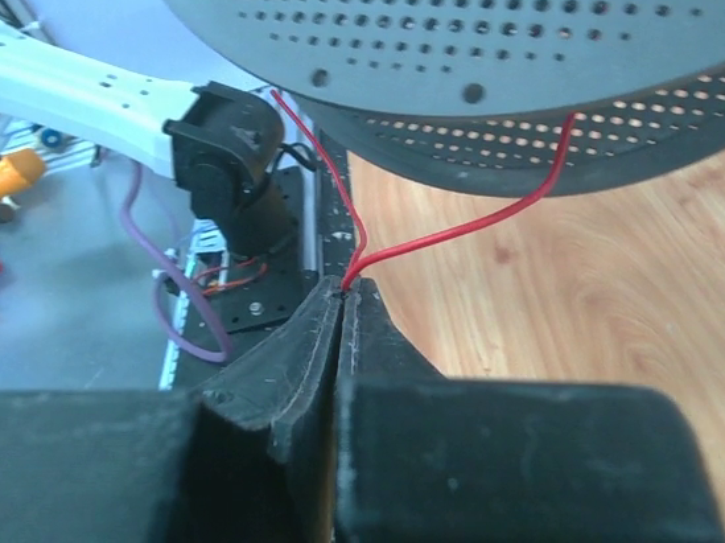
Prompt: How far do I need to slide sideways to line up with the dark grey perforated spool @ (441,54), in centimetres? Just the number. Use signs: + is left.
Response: -2.0

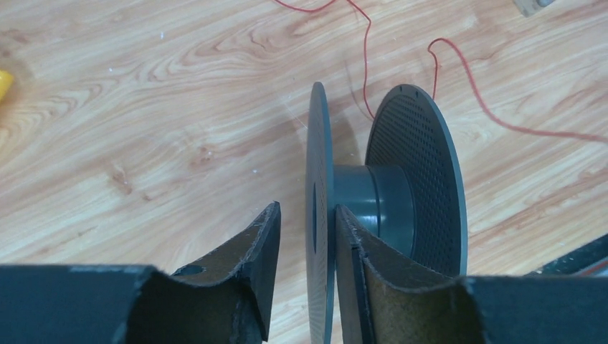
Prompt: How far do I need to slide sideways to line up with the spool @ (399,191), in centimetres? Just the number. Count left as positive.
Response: -5.7

